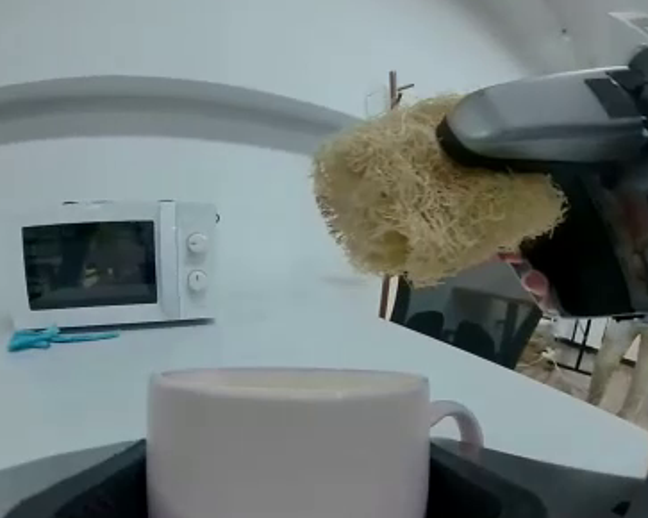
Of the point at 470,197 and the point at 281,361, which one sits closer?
the point at 470,197

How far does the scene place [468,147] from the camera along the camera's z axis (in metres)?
0.091

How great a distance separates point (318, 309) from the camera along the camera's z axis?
0.715 m

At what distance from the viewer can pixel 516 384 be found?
0.326 m

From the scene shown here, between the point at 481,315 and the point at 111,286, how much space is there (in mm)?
863

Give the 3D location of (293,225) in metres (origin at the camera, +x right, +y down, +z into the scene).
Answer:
(-0.122, -0.137, 1.107)

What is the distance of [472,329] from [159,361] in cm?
72.7

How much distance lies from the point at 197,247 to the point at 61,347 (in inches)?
12.22

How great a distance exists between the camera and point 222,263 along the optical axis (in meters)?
0.963

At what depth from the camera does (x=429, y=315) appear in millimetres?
803

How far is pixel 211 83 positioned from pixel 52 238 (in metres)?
0.710

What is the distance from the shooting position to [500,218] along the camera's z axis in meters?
0.093

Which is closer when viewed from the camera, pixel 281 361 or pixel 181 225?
pixel 281 361

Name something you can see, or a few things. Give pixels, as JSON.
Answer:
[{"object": "upright white cup", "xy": [288, 499]}]

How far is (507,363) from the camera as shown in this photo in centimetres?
55.7

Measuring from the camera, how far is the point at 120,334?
1.325ft

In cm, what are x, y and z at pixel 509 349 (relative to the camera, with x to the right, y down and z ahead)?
(45.2, 19.7, 56.8)

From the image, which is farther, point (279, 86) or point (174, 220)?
point (279, 86)
